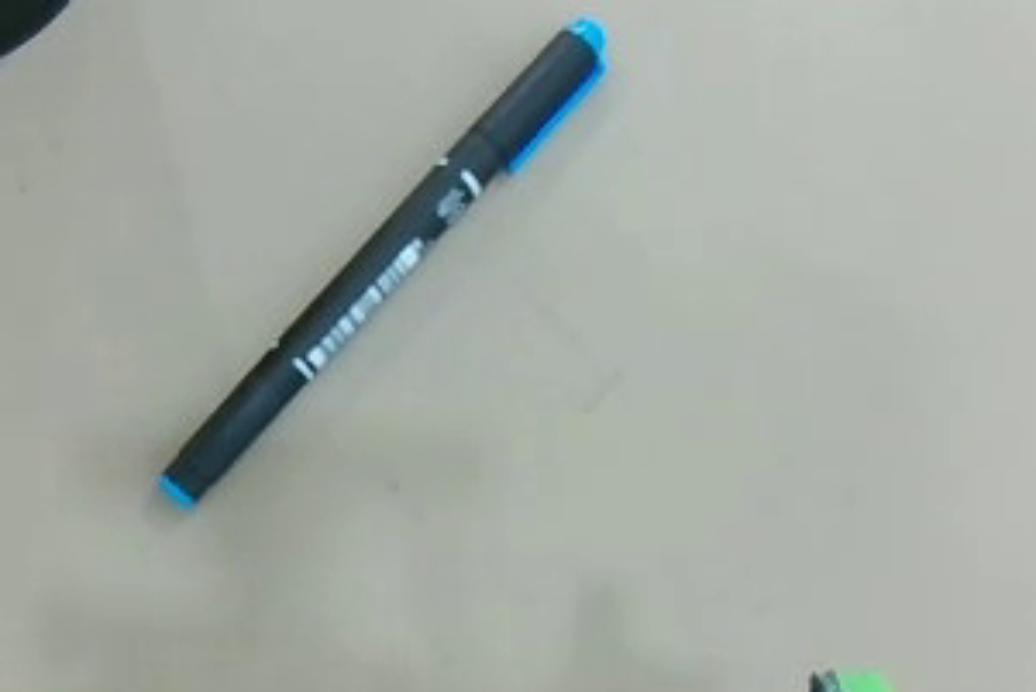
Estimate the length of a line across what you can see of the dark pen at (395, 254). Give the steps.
Actual size ≈ 13.1 cm
Opposite edges: (171, 498), (601, 33)
Size in the image = √((601 - 171)² + (498 - 33)²) = 633 px
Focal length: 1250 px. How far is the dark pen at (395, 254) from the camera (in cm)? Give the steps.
Distance from the camera = focal length × actual size / size in the image = 1250 × 13.1 / 633 = 25.9 cm
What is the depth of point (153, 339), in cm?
24.5
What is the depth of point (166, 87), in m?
0.251
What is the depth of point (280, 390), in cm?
23.9
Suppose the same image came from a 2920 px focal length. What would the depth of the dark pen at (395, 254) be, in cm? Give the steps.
Distance from the camera = focal length × actual size / size in the image = 2920 × 13.1 / 633 = 60.4 cm
